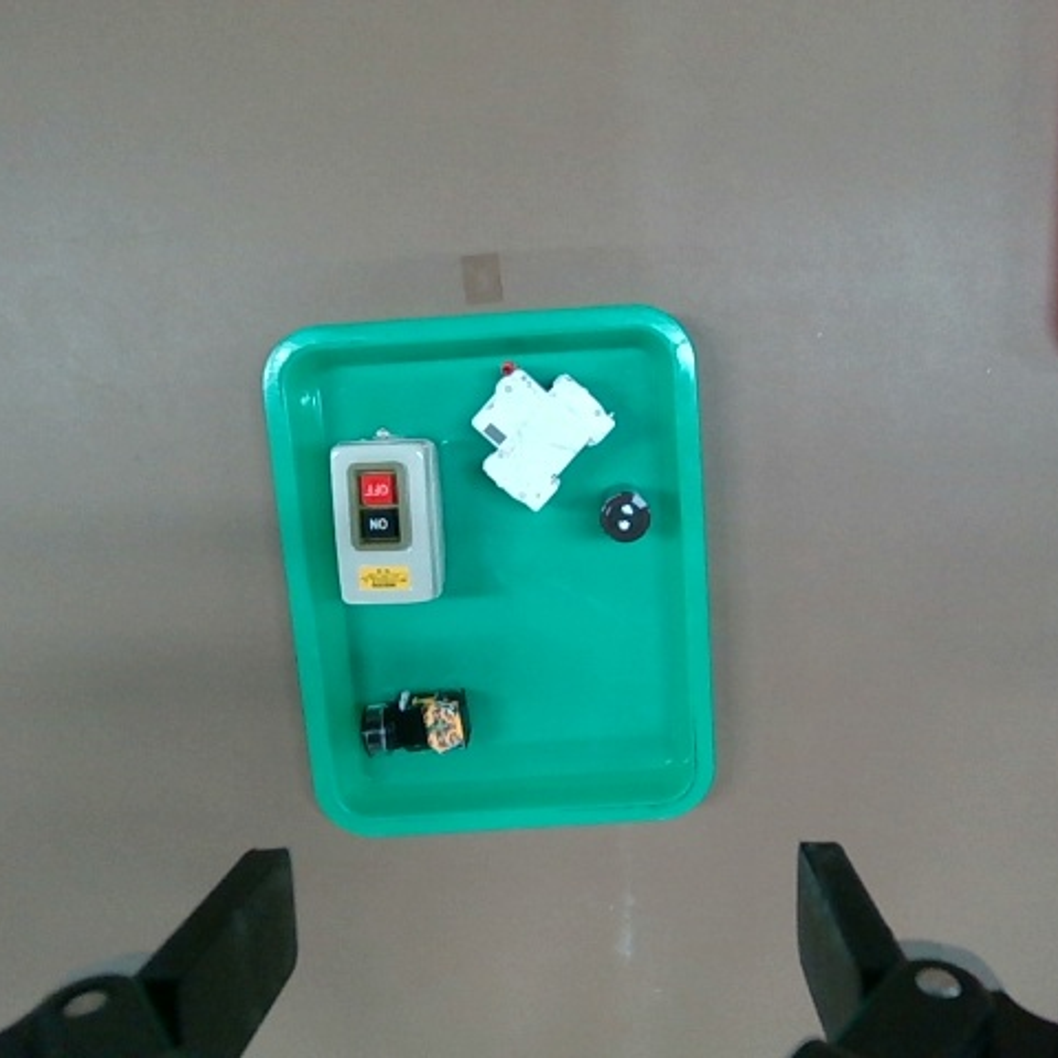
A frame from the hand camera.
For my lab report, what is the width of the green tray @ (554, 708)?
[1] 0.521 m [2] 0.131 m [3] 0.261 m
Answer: 3
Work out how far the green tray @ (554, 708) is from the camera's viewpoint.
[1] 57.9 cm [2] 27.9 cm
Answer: 1
